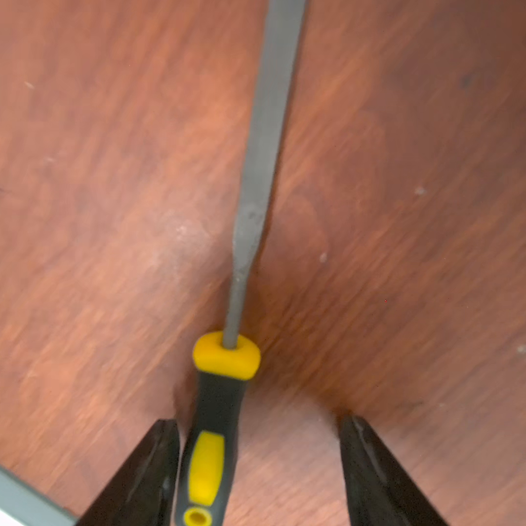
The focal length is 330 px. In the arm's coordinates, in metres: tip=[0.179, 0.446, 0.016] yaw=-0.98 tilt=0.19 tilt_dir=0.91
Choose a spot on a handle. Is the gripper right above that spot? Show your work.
Handle: pixel (227, 369)
Where the gripper would land: (267, 436)
Gap right in the picture ≈ -0.009 m
Gap up in the picture ≈ 0.026 m
Picture right, in the arm's axes = (cos(yaw), sin(yaw)) = (cos(-0.98), sin(-0.98)) = (0.557, -0.830)
Picture up, in the arm's axes = (-sin(yaw), cos(yaw)) = (0.830, 0.557)
Move = gap right × picture right + gap up × picture up = -0.009 × (0.557, -0.830) + 0.026 × (0.830, 0.557) = (0.017, 0.022) m
Target = tip + move = (0.179, 0.446) + (0.017, 0.022) = (0.196, 0.468) m
Distance to move = √(0.017² + 0.022²) = 0.028 m
Lined up (within 0.02 m)? 0.028 ≥ 0.02, so no
